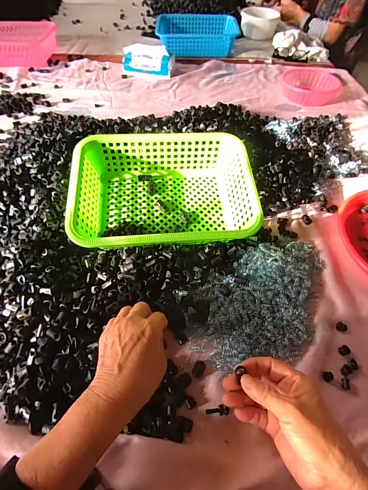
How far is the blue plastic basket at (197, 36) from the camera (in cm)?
99.7
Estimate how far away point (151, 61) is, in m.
0.82
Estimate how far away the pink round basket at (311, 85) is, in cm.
82.5
